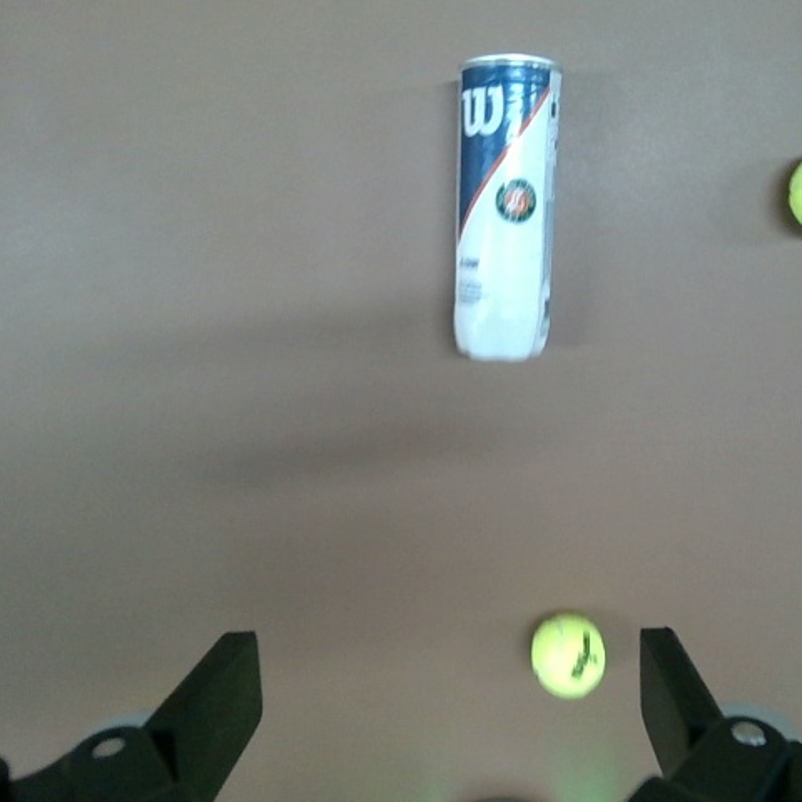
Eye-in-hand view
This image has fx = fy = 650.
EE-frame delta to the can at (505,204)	2.2 centimeters right, 16.5 centimeters up, 31.2 centimeters forward
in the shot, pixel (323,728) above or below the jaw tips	below
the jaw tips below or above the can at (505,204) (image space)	below
